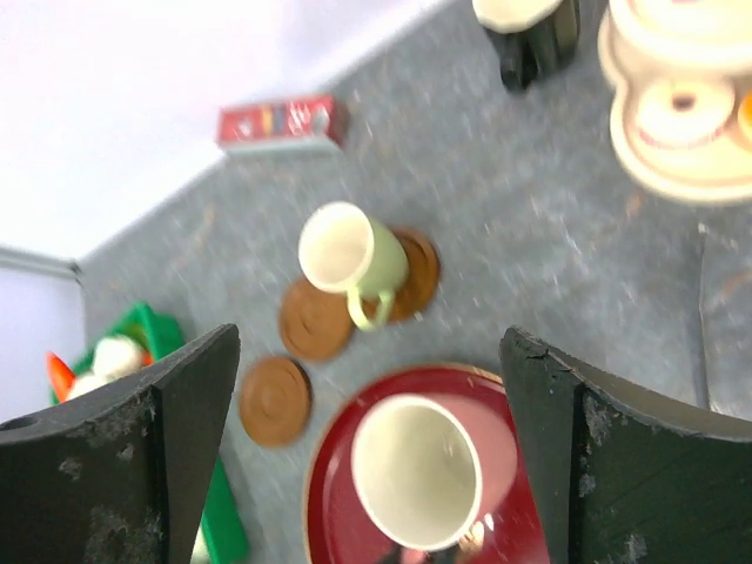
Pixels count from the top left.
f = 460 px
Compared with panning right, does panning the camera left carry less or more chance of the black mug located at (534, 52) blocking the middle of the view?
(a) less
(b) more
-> (a)
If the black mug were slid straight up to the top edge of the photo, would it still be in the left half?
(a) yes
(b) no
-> (b)
